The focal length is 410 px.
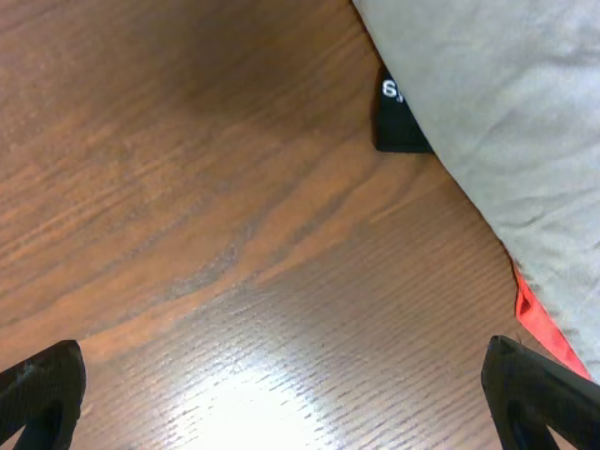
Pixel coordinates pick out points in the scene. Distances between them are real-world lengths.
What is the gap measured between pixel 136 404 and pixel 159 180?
0.128 metres

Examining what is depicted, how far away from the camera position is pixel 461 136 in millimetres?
221

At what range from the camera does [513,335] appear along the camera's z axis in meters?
0.243

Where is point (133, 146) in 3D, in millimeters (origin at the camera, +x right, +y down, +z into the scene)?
(-94, -44, 222)

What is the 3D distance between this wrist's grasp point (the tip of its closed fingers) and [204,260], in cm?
14.2

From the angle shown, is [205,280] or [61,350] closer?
[61,350]

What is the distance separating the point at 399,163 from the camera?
23.5 cm

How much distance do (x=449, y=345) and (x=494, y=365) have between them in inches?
6.15

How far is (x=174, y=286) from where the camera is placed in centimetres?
22.6

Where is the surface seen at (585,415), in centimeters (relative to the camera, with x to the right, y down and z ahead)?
(4.6, 3.1, 6.7)

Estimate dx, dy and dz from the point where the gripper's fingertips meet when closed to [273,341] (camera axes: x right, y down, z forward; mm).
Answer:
(-11, 32, 136)

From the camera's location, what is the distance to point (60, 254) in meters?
0.220

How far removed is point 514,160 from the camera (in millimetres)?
219

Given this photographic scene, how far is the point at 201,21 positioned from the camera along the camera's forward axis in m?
0.224

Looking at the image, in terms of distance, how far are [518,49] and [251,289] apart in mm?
191

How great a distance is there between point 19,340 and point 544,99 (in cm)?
31.3

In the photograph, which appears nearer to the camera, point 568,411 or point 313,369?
point 568,411

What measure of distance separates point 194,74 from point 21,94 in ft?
0.317

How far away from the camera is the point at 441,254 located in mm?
238

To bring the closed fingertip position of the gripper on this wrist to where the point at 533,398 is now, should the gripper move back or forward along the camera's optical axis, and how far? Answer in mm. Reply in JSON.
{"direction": "back", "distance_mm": 17}

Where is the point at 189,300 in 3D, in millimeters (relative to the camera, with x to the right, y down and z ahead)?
(-63, 43, 226)

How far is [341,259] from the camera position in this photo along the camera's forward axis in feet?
0.766

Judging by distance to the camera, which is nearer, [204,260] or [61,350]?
[61,350]

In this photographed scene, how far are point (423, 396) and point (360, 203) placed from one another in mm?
119

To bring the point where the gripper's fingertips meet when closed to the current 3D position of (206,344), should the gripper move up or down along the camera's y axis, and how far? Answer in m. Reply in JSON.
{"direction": "down", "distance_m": 0.033}
